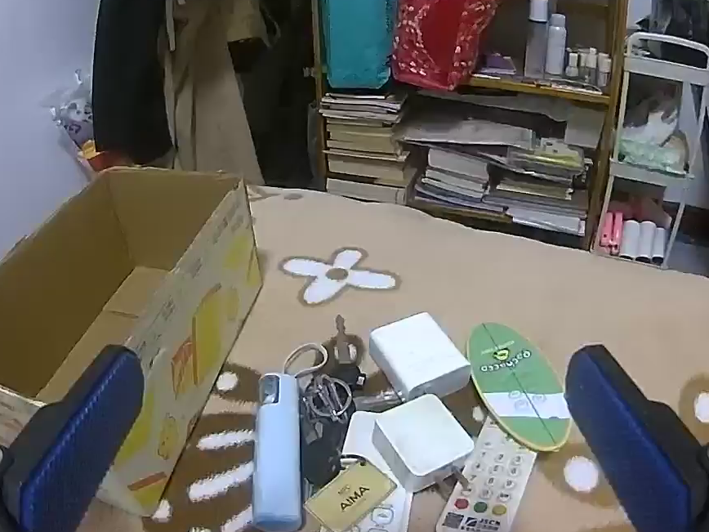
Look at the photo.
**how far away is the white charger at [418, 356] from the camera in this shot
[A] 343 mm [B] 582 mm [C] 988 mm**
A

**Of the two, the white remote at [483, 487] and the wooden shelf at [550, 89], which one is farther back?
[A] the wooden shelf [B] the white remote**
A

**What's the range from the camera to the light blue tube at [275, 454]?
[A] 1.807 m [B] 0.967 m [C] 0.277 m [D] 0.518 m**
C

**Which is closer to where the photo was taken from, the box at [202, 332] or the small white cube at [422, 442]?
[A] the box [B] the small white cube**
B

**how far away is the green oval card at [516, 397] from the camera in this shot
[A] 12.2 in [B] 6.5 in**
A

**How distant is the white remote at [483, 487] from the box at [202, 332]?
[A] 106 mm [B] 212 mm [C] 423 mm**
B

